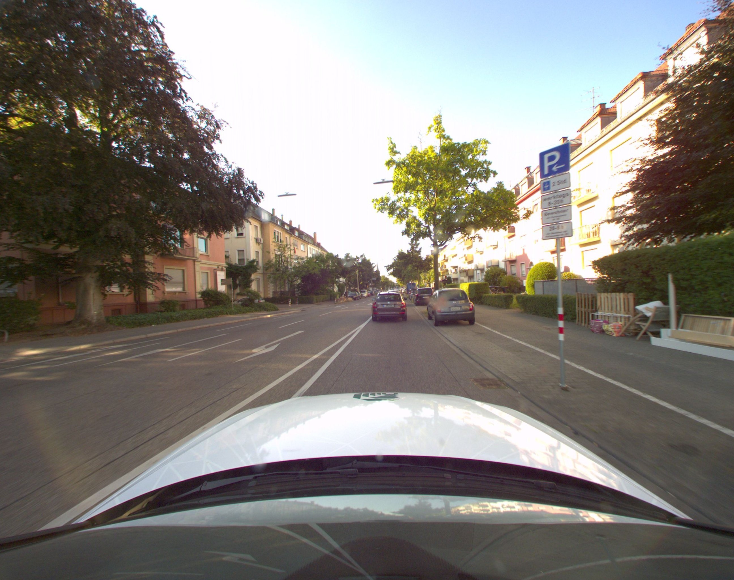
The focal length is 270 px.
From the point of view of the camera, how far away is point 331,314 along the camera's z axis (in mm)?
19011

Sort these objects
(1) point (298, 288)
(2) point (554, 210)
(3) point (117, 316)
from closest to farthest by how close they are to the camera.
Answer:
1. (2) point (554, 210)
2. (3) point (117, 316)
3. (1) point (298, 288)

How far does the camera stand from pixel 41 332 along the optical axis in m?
13.0

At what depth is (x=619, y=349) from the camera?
6.02 m

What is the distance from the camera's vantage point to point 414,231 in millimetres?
21234

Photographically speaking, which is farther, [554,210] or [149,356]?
[149,356]

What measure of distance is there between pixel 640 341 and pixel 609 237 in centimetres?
1477

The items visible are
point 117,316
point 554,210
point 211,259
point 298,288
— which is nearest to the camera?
point 554,210

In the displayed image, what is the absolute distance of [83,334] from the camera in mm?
13183

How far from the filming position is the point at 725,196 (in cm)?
740

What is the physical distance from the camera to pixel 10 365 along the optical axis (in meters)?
7.78

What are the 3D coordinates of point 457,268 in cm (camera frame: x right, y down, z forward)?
(1986, -448, 6410)

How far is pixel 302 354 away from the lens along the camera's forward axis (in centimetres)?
676

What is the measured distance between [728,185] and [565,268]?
1717 cm

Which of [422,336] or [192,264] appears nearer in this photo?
[422,336]

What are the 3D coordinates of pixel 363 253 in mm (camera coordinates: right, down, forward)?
(-2007, -7777, 62163)

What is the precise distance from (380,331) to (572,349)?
229 inches

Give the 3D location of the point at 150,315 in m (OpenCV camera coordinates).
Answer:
(-14.36, 1.74, 17.78)

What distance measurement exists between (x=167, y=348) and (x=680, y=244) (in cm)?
1389

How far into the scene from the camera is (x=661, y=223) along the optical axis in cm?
863

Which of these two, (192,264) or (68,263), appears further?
(192,264)

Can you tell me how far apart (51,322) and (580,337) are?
24.6m

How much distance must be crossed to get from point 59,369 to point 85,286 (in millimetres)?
10239
